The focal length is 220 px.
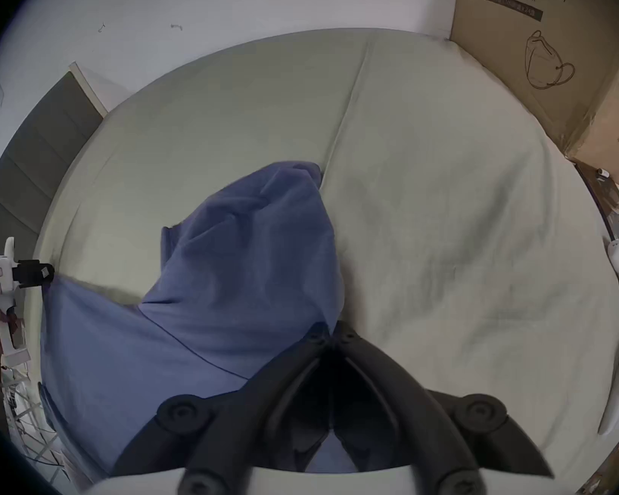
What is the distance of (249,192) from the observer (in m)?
0.173

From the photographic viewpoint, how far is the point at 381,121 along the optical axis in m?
0.200

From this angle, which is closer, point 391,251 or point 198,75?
point 391,251

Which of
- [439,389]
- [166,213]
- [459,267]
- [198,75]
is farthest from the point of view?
[198,75]

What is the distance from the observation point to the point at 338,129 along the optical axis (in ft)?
0.662

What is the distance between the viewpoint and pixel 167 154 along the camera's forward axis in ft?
0.801

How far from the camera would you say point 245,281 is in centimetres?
15.1

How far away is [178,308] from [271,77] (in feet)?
1.181

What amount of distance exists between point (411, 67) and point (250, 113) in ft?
0.936

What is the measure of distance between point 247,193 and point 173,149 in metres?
0.183

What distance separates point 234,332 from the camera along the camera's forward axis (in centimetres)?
13.8

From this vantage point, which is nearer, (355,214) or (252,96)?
(355,214)

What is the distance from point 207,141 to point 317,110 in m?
0.143

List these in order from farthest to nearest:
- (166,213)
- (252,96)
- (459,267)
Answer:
1. (252,96)
2. (166,213)
3. (459,267)

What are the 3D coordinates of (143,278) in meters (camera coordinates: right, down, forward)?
(-0.166, 0.033, 0.174)

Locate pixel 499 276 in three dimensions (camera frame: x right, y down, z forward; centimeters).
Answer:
(14.8, 2.5, 12.4)

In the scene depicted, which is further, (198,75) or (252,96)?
(198,75)

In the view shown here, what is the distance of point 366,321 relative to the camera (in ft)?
0.434

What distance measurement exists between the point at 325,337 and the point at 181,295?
0.404 ft

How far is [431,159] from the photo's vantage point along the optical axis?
172 mm

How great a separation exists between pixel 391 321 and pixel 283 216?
0.105 m

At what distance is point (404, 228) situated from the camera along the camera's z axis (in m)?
0.151

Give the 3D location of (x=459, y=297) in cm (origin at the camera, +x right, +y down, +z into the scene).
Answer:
(10.6, 3.8, 12.6)
